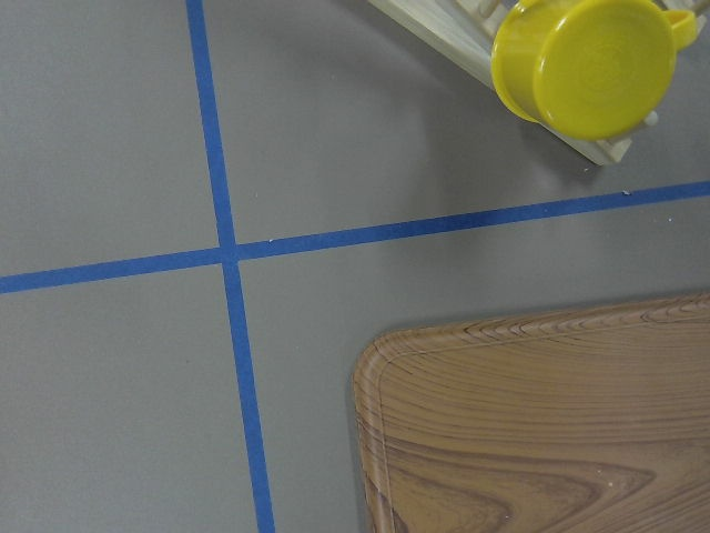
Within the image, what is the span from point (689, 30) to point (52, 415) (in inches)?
15.81

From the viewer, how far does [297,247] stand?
323 mm

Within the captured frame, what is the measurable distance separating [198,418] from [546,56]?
27.4cm

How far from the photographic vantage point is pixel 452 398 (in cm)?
31.3

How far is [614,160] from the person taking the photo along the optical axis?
327mm

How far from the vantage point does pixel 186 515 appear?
31.0 centimetres

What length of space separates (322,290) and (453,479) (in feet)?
0.457

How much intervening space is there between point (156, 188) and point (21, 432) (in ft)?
0.542

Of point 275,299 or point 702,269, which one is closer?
point 275,299

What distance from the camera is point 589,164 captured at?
13.50 inches

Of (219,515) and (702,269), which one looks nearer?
(219,515)

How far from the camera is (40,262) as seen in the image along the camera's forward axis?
30.8 cm

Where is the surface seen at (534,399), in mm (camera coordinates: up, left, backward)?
(-80, -110, -317)

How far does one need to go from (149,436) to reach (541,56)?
0.299m

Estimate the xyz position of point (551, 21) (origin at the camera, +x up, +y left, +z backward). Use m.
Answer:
(0.115, -0.092, -0.240)

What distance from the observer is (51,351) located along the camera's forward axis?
30.6cm

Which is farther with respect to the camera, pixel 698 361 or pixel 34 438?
pixel 698 361

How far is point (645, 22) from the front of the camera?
0.751ft

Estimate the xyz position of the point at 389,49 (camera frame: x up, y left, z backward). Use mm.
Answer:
(142, -23, -333)

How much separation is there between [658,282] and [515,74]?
0.177 metres

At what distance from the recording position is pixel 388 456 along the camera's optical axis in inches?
12.13
